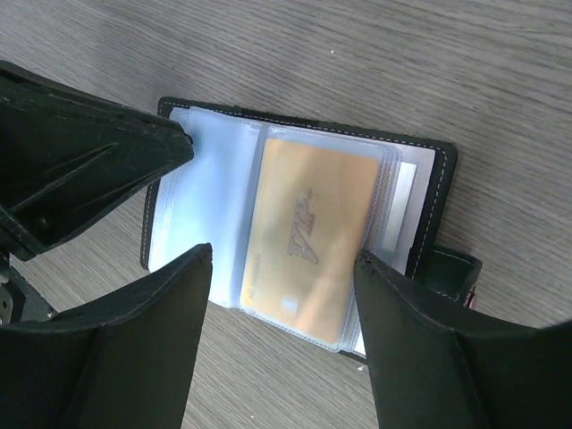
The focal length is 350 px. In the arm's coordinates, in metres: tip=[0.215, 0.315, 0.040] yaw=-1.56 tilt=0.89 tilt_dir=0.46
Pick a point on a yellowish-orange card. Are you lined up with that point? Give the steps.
Yellowish-orange card: pixel (308, 236)
Going straight down, the gripper lands at: (293, 251)
Gap right in the picture ≈ 0.008 m
Gap up in the picture ≈ 0.008 m
Picture right, in the arm's axes = (cos(yaw), sin(yaw)) = (cos(-1.56), sin(-1.56)) = (0.011, -1.000)
Picture up, in the arm's axes = (-sin(yaw), cos(yaw)) = (1.000, 0.011)
Move = gap right × picture right + gap up × picture up = 0.008 × (0.011, -1.000) + 0.008 × (1.000, 0.011) = (0.008, -0.008) m
Goal = tip + move = (0.215, 0.315) + (0.008, -0.008) = (0.223, 0.307) m
Length of the move = √(0.008² + (-0.008)²) = 0.011 m
Lined up (within 0.02 m)? 0.011 < 0.02, so yes
